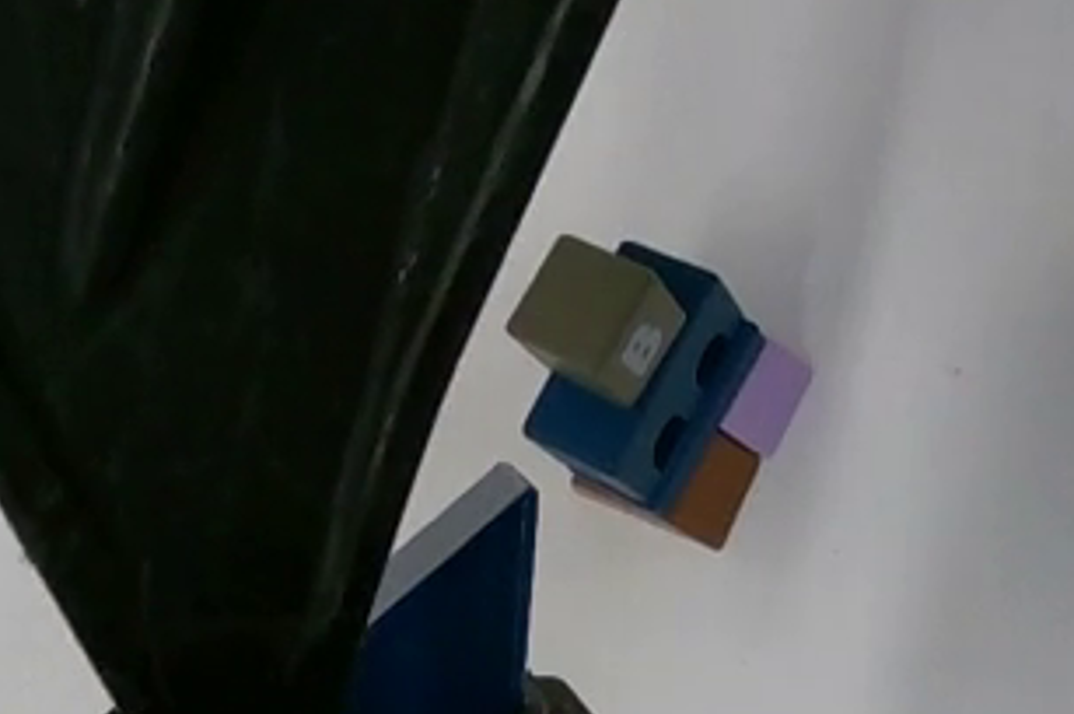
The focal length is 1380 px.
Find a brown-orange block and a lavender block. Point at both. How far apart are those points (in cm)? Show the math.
Brown-orange block: pixel (708, 509), depth ≈ 39.9 cm
Lavender block: pixel (767, 397), depth ≈ 39.7 cm
Difference in the image plane ≈ 3.6 cm
Depth difference = 39.9 - 39.7 = 0.2 cm
Straight-line distance = √(difference in the image plane² + depth difference²) = √(3.6² + 0.2²) = 3.6 cm
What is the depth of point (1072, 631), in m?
0.359
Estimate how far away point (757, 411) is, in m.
0.396
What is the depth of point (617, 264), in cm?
33.4
